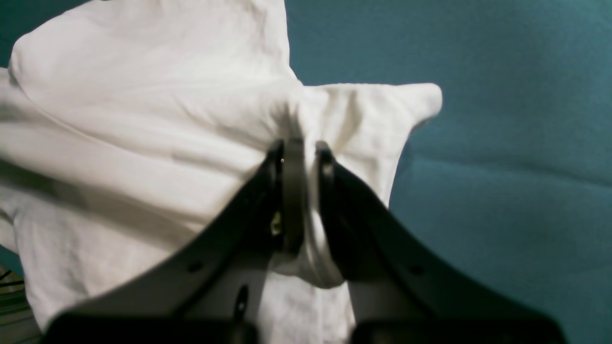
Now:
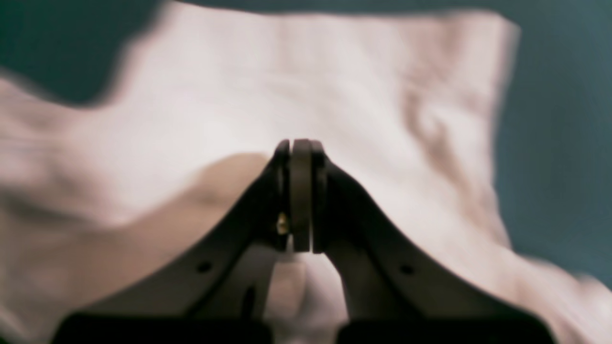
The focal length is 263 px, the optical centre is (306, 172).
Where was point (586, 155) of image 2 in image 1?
[369, 35]
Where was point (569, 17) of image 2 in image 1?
out of view
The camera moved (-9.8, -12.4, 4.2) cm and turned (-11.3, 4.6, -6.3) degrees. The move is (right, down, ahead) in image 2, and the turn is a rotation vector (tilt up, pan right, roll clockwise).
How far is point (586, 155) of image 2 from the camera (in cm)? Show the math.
In image 1: (369, 35)
Lens distortion: small
With the camera's turn undone = (369, 35) rotated by (11.3, -4.6, 6.3) degrees = (373, -28)
Disparity in x = 373 − 586 = -213 px
Pixels from centre = 373 − 306 = 67 px
Depth = (focal length × move right − pixels from centre × move ahead) / disparity = (263 × (-9.8) − 67 × 4.2) / (-213) = (-2577.4 − 281.4) / (-213) = -2858.8 / (-213) = 13.4 cm
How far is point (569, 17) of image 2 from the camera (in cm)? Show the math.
In image 1: out of view, so can't triangulate
Estimated depth ≈ 12.7 cm
